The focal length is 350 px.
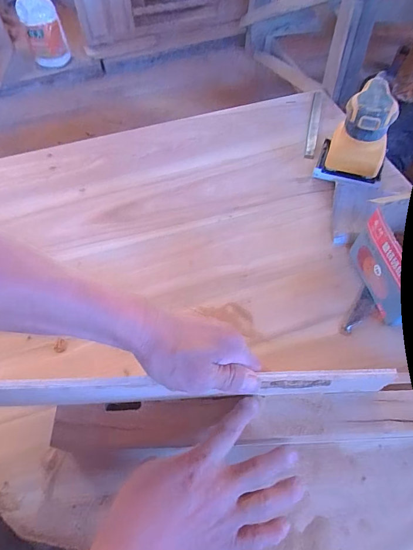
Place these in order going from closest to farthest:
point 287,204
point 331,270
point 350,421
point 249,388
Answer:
point 249,388 < point 350,421 < point 331,270 < point 287,204

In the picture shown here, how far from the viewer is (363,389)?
359mm

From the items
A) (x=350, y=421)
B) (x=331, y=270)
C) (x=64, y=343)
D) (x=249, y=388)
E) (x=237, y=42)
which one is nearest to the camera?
(x=249, y=388)

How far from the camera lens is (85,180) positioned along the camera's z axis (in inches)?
25.96

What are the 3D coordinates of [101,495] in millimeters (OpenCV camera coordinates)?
(-111, 233, 368)

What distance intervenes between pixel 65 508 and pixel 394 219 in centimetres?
52.7

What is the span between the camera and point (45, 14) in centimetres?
169.7

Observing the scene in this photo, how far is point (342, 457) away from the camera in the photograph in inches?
15.12

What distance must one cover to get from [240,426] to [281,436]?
0.05 m

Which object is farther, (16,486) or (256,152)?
(256,152)

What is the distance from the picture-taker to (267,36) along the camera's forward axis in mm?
1570

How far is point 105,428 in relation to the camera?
1.158 feet

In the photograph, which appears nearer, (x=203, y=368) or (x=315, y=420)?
(x=203, y=368)

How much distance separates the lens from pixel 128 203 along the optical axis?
0.61 meters

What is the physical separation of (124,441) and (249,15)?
1.77m

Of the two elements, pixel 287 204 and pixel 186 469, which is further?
pixel 287 204

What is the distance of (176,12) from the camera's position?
2.03 meters

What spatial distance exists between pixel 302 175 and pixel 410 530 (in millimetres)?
527

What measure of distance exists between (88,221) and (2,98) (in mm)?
1738

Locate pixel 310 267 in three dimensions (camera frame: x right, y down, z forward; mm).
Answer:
(157, -11, 526)

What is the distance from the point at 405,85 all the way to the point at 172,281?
38.26 inches

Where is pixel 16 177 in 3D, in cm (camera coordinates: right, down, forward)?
(-35.9, -18.3, 65.7)

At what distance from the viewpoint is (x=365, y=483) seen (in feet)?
1.22
